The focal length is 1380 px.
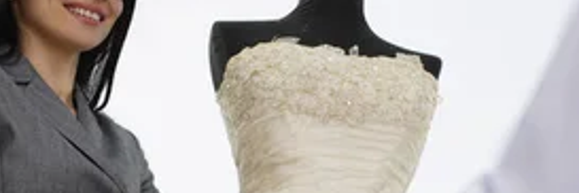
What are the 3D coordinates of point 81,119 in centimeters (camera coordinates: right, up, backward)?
(-32, -4, -218)

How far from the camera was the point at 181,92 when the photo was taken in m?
6.04

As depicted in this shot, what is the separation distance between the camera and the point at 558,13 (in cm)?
598

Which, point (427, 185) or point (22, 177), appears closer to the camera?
point (22, 177)

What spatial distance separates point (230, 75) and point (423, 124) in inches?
13.5

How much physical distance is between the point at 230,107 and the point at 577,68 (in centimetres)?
153

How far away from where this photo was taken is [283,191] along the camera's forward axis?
2.15 meters

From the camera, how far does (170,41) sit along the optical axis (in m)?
6.16

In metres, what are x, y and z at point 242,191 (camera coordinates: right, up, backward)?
(-0.08, -0.16, -2.27)

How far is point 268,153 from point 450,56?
12.1 ft

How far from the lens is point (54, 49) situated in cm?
219

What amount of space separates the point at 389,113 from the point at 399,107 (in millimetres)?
27

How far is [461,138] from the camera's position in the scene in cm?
575

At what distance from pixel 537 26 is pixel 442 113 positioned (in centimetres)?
59

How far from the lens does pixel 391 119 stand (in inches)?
90.9

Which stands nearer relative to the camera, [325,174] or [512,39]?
[325,174]

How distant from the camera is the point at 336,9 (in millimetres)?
2449

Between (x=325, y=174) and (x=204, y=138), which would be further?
(x=204, y=138)

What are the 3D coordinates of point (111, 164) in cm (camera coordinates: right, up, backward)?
(-27, -10, -211)

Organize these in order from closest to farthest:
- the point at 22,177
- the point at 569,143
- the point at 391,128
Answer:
the point at 569,143, the point at 22,177, the point at 391,128

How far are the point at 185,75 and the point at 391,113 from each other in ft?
12.6

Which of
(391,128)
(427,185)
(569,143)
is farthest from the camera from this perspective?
(427,185)

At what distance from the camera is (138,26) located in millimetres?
6212
